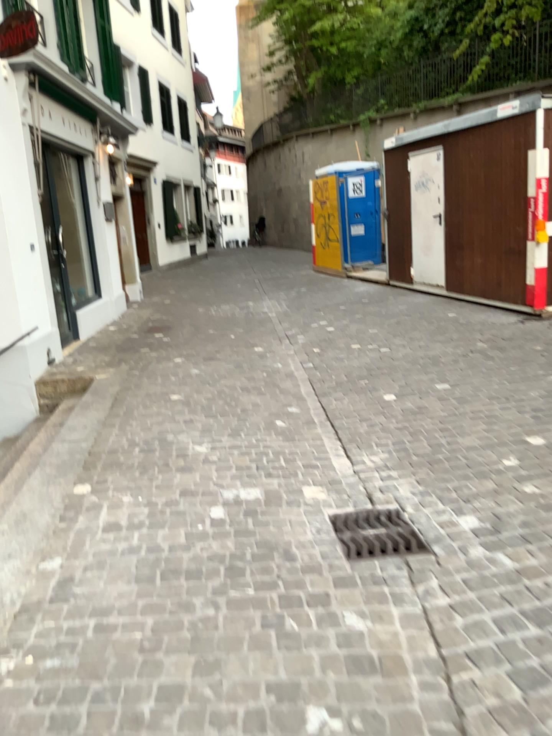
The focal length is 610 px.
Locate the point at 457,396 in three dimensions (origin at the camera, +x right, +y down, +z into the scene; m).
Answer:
(1.38, 0.24, 4.70)

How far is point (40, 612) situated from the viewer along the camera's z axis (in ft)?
7.49

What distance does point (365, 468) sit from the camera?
3.61 metres

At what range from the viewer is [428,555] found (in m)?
2.64

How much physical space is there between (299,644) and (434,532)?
1008 mm

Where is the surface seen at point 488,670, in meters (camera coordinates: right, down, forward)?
(0.67, 0.97, 1.94)

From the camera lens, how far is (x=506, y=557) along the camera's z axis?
2.56m

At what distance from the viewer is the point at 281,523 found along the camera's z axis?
9.72 ft

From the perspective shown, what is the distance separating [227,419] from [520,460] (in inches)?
79.0

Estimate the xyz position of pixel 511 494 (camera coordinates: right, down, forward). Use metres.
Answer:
(1.20, 0.66, 3.12)

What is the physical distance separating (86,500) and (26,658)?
1204mm

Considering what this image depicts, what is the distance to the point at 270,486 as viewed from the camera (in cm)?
339

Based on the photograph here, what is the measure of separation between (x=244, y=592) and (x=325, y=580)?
0.33 metres

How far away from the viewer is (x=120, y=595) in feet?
7.75

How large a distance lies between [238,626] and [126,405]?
116 inches

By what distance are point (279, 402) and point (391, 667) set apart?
2964 millimetres

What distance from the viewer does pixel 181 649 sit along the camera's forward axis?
81.1 inches

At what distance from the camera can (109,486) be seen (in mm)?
3367
